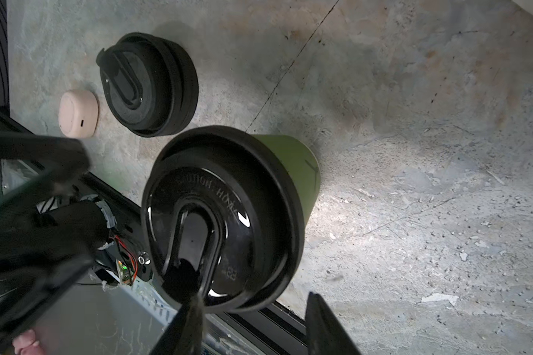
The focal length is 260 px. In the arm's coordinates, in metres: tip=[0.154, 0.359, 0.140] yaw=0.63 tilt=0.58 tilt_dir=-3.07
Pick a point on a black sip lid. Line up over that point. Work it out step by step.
Black sip lid: at (220, 221)
Spot straight below the gripper: (266, 285)
Offset right in the picture ≈ -0.019 m
Offset up in the picture ≈ 0.024 m
Picture right, in the arm's axes = (cos(yaw), sin(yaw)) = (cos(0.63), sin(0.63)) = (0.808, 0.589)
Picture up, in the arm's axes = (-sin(yaw), cos(yaw)) = (-0.589, 0.808)
Move = offset right × picture right + offset up × picture up = -0.019 × (0.808, 0.589) + 0.024 × (-0.589, 0.808) = (-0.029, 0.008) m
Target = tip + move = (0.154, 0.359) + (-0.029, 0.008) = (0.125, 0.367) m
Length of the move = √((-0.029)² + 0.008²) = 0.030 m
Lined up already (within 0.02 m)? 0.030 ≥ 0.02, so no
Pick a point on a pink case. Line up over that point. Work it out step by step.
Pink case: at (77, 113)
Spot straight below the gripper: (266, 285)
Offset right in the picture ≈ -0.288 m
Offset up in the picture ≈ 0.067 m
Picture right, in the arm's axes = (cos(yaw), sin(yaw)) = (cos(0.63), sin(0.63)) = (0.808, 0.589)
Picture up, in the arm's axes = (-sin(yaw), cos(yaw)) = (-0.589, 0.808)
Move = offset right × picture right + offset up × picture up = -0.288 × (0.808, 0.589) + 0.067 × (-0.589, 0.808) = (-0.272, -0.115) m
Target = tip + move = (0.154, 0.359) + (-0.272, -0.115) = (-0.118, 0.244) m
Length of the move = √((-0.272)² + (-0.115)²) = 0.295 m
Lined up already (within 0.02 m)? 0.295 ≥ 0.02, so no
